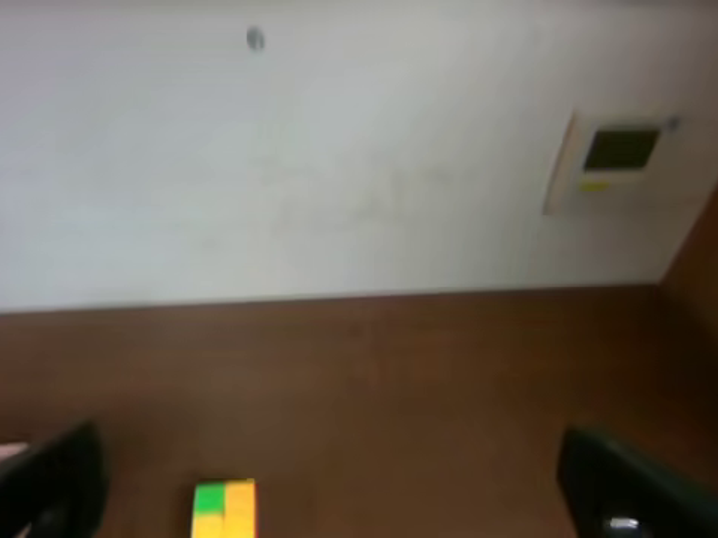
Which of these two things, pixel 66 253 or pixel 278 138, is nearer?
pixel 278 138

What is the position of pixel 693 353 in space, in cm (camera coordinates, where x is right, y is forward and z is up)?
(42.3, 62.8, -10.7)

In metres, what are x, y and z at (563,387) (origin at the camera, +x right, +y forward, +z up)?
(0.238, 0.575, -0.139)

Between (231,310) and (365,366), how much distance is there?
0.199 metres

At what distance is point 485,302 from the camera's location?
681mm

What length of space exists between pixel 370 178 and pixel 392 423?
0.896 feet

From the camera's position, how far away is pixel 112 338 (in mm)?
590

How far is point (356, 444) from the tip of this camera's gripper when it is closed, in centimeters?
43.2

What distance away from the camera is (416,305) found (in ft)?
2.190

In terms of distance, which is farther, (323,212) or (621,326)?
(621,326)

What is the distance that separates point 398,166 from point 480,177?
10.1cm

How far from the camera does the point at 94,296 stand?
62.3 centimetres

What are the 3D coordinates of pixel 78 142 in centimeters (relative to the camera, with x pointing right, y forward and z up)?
(-29.0, 48.7, 13.1)

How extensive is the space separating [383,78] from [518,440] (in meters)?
0.399

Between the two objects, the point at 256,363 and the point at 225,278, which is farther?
the point at 225,278

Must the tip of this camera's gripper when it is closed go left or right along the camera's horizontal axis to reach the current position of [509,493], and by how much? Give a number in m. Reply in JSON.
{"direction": "right", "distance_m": 0.149}

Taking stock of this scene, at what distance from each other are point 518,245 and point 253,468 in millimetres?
428

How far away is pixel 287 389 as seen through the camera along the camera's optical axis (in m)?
0.549

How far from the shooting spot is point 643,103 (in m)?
0.539

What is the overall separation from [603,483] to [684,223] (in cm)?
70.9

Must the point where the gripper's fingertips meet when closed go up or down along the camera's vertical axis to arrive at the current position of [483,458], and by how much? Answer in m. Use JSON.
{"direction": "down", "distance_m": 0.158}

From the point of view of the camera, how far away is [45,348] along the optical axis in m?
0.571

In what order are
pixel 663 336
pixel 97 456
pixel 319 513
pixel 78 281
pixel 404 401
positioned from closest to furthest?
pixel 97 456
pixel 319 513
pixel 404 401
pixel 78 281
pixel 663 336

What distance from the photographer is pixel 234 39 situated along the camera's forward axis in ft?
1.457

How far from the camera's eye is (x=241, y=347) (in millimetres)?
592

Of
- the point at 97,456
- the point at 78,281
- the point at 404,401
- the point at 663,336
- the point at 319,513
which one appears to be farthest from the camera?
the point at 663,336

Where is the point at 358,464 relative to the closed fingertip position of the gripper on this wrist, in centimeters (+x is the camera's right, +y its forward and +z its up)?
(0.3, 39.1, -16.1)
